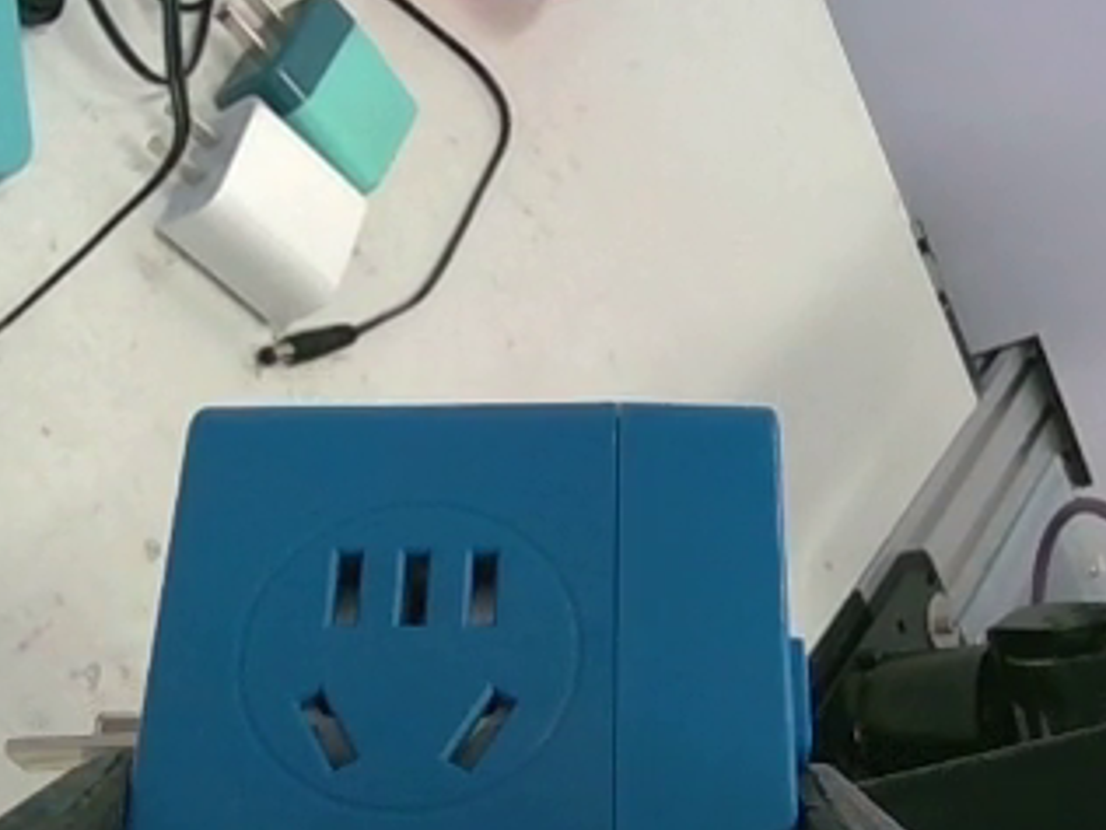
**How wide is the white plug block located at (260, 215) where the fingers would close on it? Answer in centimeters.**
4.9

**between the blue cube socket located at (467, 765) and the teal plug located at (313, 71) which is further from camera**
teal plug

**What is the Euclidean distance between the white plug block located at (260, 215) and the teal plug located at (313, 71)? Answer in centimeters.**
5.1

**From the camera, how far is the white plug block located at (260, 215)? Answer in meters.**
0.388

